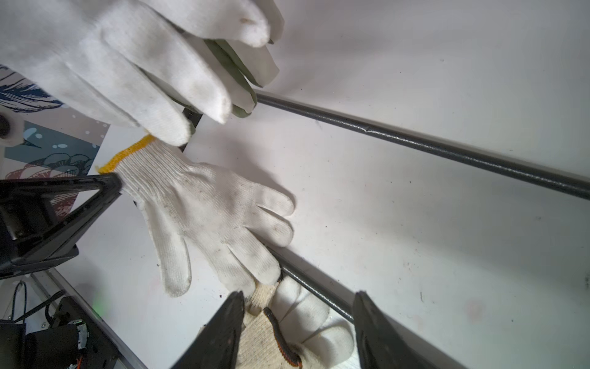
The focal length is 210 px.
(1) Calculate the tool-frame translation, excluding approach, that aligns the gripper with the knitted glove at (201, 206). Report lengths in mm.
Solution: The alignment correction needed for the knitted glove at (201, 206) in the tool frame is 108 mm left and 39 mm down.
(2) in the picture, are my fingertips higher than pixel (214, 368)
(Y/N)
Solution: Y.
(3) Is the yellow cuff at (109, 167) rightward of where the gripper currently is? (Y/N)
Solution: N
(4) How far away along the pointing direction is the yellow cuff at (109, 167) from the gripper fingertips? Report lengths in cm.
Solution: Moving straight along its axis, the tool tip reaches the level of the yellow cuff at (109, 167) after 11.9 cm.
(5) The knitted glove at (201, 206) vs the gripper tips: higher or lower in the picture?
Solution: The knitted glove at (201, 206) is higher in the picture.
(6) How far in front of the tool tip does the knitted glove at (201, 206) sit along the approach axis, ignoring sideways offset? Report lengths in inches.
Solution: Moving straight along its axis, the tool tip reaches the level of the knitted glove at (201, 206) after 5.2 in.
